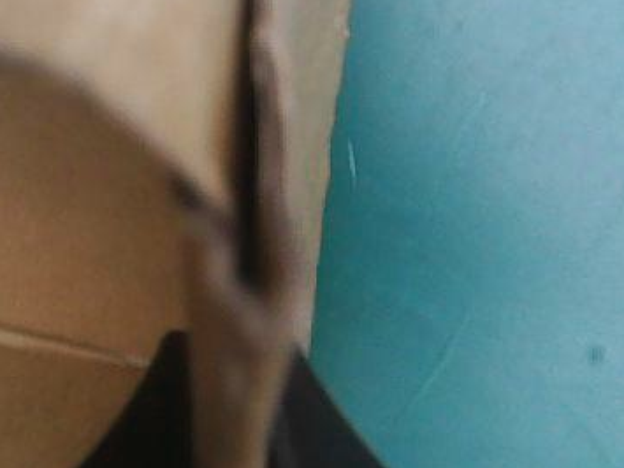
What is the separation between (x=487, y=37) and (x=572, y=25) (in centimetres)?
1.9

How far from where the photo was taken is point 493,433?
23.0 centimetres

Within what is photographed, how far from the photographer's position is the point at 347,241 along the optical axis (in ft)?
0.743

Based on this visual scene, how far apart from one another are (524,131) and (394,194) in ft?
0.114

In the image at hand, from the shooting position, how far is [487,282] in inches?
8.83

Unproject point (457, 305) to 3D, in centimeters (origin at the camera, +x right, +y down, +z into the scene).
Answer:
(3.6, 1.8, 22.6)

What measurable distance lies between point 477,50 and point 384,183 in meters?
0.040

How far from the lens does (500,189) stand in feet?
0.724

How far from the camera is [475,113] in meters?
0.218

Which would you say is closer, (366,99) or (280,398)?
(280,398)

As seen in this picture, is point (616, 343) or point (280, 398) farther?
point (616, 343)

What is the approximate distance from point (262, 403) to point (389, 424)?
0.138 metres

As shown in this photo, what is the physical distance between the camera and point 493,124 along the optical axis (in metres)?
0.218

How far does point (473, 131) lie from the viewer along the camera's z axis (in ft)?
0.719

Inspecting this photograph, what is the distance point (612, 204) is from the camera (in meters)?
0.218

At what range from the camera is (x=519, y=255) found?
0.730ft

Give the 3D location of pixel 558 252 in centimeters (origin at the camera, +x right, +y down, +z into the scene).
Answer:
(5.9, 0.4, 22.1)

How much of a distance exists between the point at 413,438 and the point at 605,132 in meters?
0.090

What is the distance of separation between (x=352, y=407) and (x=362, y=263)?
1.50 inches

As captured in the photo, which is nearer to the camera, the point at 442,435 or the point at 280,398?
the point at 280,398

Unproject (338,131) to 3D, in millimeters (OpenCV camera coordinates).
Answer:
(7, -26, 222)
